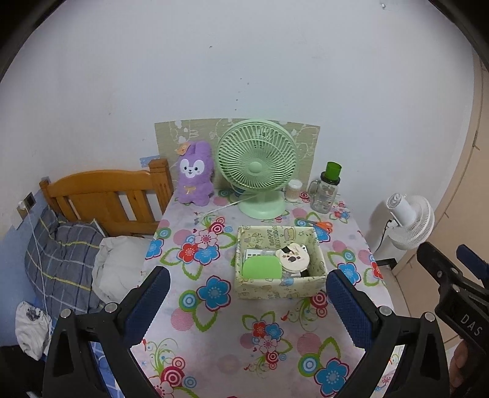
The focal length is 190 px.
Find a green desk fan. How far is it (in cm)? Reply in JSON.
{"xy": [255, 156], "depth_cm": 44.9}
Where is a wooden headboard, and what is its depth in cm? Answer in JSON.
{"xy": [92, 192], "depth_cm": 70.1}
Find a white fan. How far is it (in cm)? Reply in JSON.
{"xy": [408, 213], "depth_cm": 63.7}
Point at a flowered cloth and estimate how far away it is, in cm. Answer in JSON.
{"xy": [209, 343], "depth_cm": 33.6}
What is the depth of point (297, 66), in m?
0.46
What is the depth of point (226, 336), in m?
0.35
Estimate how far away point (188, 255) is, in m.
0.52
